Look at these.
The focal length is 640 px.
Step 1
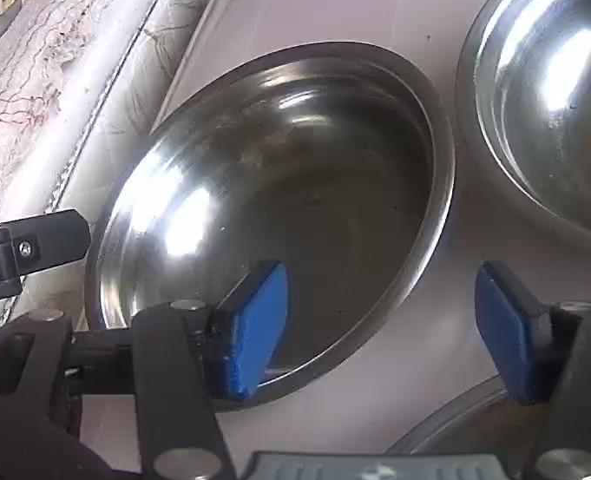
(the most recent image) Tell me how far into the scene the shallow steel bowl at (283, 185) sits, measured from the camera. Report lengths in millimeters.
292
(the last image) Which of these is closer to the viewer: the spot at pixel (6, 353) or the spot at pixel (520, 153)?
spot at pixel (6, 353)
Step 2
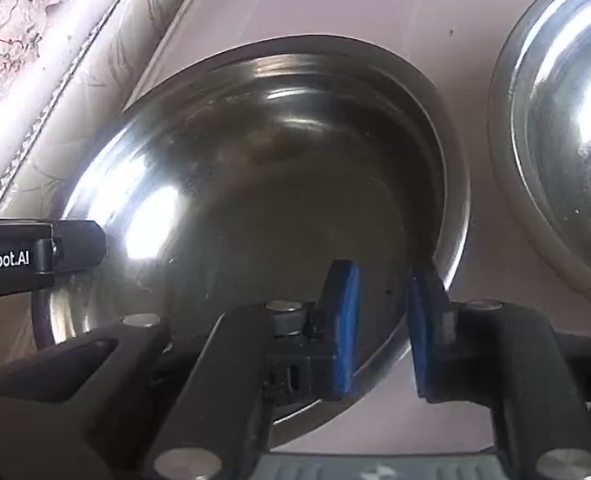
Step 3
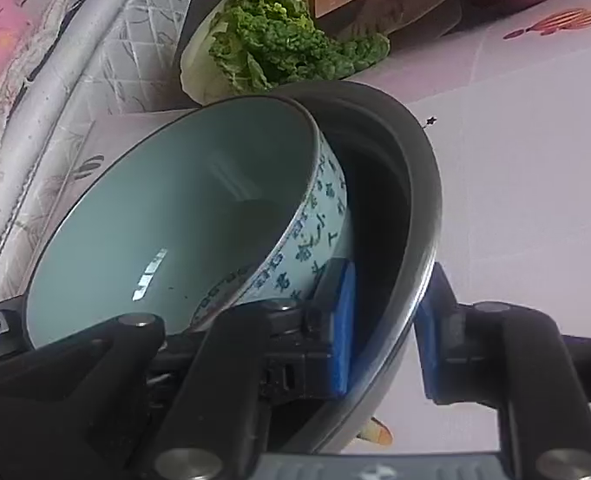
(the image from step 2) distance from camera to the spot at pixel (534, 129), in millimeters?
203
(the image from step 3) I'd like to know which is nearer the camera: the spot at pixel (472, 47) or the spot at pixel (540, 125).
spot at pixel (540, 125)
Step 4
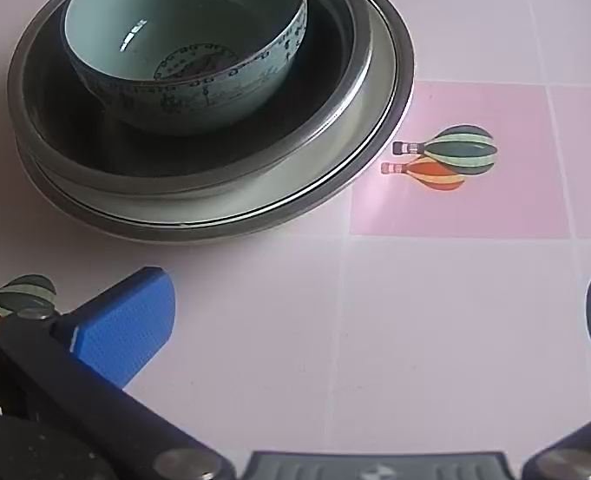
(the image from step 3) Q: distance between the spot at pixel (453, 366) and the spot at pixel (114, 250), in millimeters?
153
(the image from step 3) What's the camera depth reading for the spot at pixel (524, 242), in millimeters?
250
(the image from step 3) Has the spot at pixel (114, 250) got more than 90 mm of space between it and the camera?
yes
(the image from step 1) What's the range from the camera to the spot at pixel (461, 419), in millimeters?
180
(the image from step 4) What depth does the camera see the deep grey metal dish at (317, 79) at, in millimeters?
281
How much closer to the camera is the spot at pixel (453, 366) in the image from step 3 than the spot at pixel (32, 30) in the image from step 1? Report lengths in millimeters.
375
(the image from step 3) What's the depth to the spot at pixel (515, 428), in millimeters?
66
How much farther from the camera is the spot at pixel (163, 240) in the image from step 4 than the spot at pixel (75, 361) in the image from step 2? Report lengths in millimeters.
174
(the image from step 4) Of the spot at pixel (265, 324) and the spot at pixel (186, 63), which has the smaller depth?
spot at pixel (265, 324)
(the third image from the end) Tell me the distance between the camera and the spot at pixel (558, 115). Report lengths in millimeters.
213
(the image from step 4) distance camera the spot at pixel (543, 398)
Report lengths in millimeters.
237
